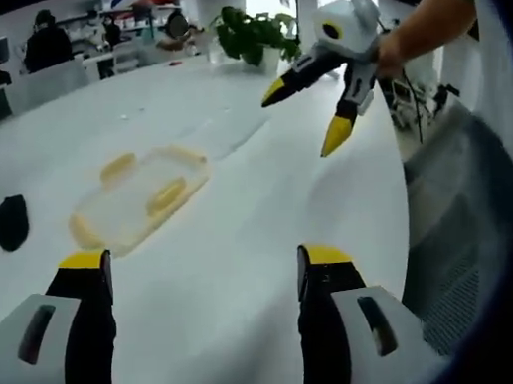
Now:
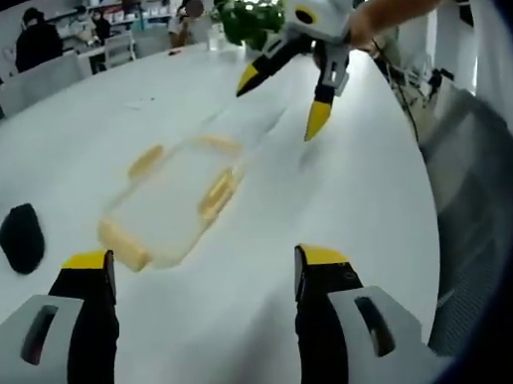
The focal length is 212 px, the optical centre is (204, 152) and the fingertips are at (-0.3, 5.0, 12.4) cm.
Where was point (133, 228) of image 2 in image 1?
[98, 223]
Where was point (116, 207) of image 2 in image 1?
[87, 205]
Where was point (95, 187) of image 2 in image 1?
[76, 186]
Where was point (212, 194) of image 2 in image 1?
[160, 199]
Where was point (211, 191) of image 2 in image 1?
[159, 196]
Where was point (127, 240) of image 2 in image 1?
[92, 233]
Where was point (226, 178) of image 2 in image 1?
[178, 185]
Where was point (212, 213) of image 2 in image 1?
[161, 216]
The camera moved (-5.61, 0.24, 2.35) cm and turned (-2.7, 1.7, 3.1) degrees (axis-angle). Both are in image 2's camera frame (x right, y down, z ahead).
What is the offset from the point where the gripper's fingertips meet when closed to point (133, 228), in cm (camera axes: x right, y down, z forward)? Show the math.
In image 1: (98, 223)
Lens distortion: too large to triangulate
Estimated depth ≈ 19.8 cm
Right of the camera ≈ -7.3 cm
Down from the camera ≈ 7.8 cm
Offset = (right, down, depth) - fingertips = (-7.3, 7.8, 19.8) - (-0.3, 5.0, 12.4) = (-7.0, 2.8, 7.4) cm
Would the fingertips close on that exact spot? no
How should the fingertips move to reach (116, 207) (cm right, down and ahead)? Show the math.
In image 1: (87, 205)
Lens distortion: too large to triangulate
Estimated depth ≈ 22.1 cm
Right of the camera ≈ -10.0 cm
Down from the camera ≈ 6.3 cm
Offset = (right, down, depth) - fingertips = (-10.0, 6.3, 22.1) - (-0.3, 5.0, 12.4) = (-9.7, 1.3, 9.7) cm
Would the fingertips close on that exact spot? no
